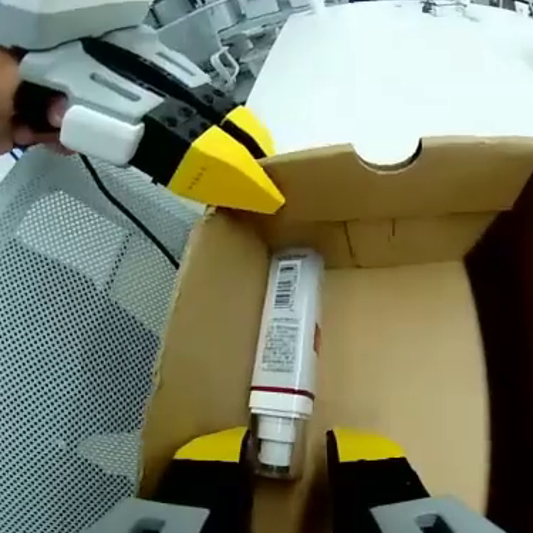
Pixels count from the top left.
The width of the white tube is twenty-eight millimetres.
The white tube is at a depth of one hundred twenty-seven millimetres.
